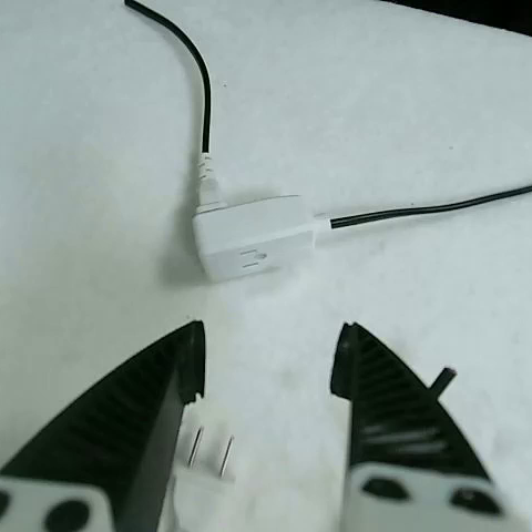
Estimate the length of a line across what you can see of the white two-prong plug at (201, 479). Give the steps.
Actual span: about 2.4 cm
Opposite edges: (175, 479), (234, 479)
Span in pixels = 234 - 175 = 59 px
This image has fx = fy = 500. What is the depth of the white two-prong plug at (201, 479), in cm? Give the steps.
Depth = focal length * actual span / span in pixels = 500 * 2.4 / 59 = 20.3 cm
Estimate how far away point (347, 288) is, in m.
0.227
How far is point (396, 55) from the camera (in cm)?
26.8
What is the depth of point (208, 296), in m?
0.235
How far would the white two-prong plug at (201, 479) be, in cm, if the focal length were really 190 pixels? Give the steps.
Depth = focal length * actual span / span in pixels = 190 * 2.4 / 59 = 7.7 cm
